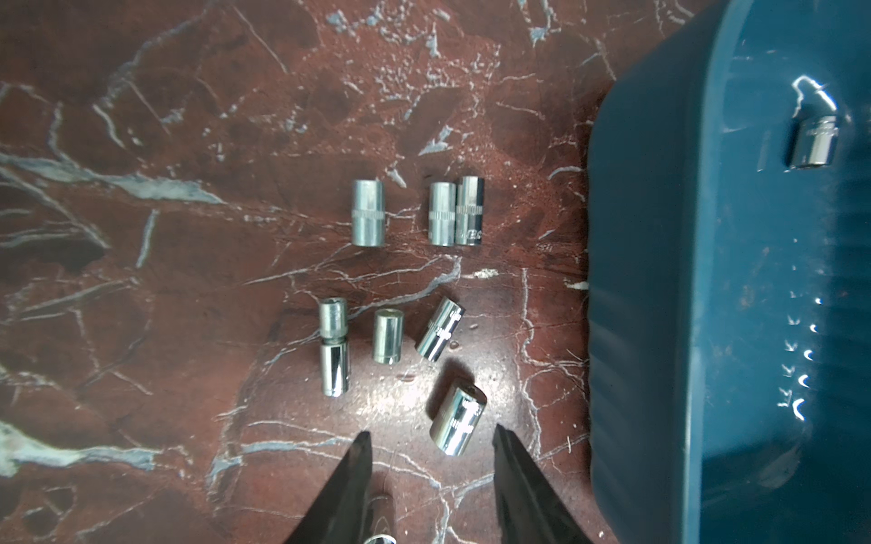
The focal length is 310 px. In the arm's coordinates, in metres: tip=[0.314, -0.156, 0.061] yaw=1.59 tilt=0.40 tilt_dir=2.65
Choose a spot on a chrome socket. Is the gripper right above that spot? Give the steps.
Chrome socket: pixel (446, 318)
Going straight down, the gripper lands at: (414, 374)
Gap right in the picture ≈ 0.012 m
Gap up in the picture ≈ 0.027 m
Picture right, in the arm's axes = (cos(yaw), sin(yaw)) = (cos(1.59), sin(1.59)) = (-0.019, 1.000)
Picture up, in the arm's axes = (-sin(yaw), cos(yaw)) = (-1.000, -0.019)
Move = gap right × picture right + gap up × picture up = 0.012 × (-0.019, 1.000) + 0.027 × (-1.000, -0.019) = (-0.027, 0.011) m
New position = tip + move = (0.314, -0.156) + (-0.027, 0.011) = (0.287, -0.145) m
Distance to move = √((-0.027)² + 0.011²) = 0.029 m
Lined up (within 0.02 m)? 0.029 ≥ 0.02, so no
